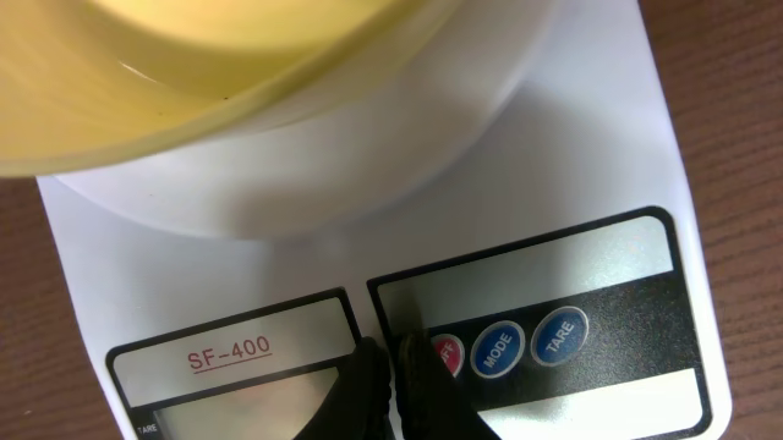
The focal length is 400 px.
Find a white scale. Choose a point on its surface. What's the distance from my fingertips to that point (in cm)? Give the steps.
Where the fingertips would meet: pixel (390, 360), depth: about 9.5 cm
White scale: pixel (531, 258), depth: about 8.8 cm
Forward = object depth - fingertip depth = 8.8 - 9.5 = -0.7 cm
Right of the fingertips: about 3.1 cm
Down from the fingertips: about -2.5 cm
Distance = sqrt(forward^2 + right^2 + down^2) = sqrt((-0.7)^2 + 3.1^2 + (-2.5)^2) = 4.0 cm
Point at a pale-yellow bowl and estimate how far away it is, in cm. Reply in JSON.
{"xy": [124, 83], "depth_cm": 7.5}
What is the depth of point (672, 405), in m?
0.09
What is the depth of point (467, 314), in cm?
9.2
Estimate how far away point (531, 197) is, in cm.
8.7
